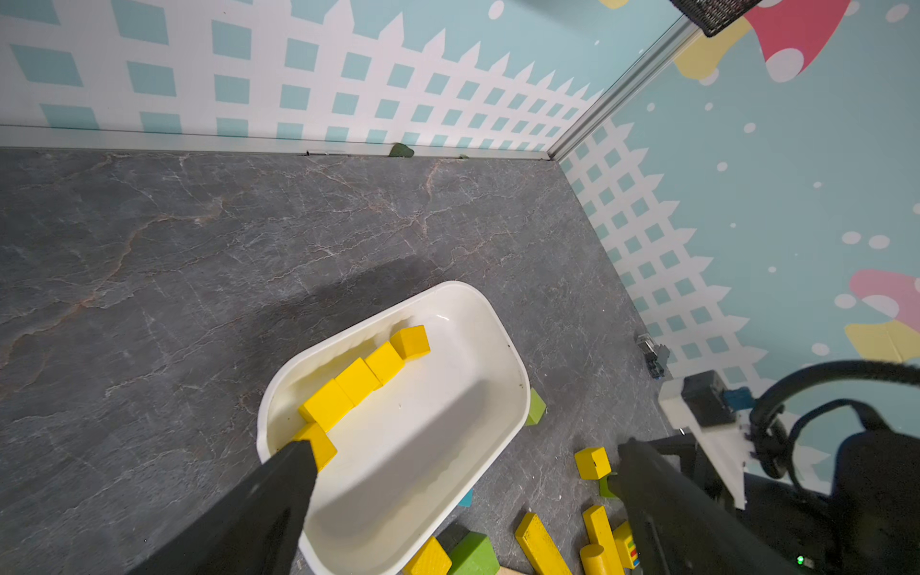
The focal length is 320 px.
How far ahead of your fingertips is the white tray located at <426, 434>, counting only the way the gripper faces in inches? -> 6.6
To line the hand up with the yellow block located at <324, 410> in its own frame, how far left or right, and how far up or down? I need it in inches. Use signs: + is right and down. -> [-4.6, 4.9]
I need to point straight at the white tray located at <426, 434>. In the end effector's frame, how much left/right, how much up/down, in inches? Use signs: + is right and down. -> [-1.5, 7.8]
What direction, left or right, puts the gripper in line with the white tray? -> left
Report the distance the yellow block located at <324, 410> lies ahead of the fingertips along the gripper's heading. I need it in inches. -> 5.1
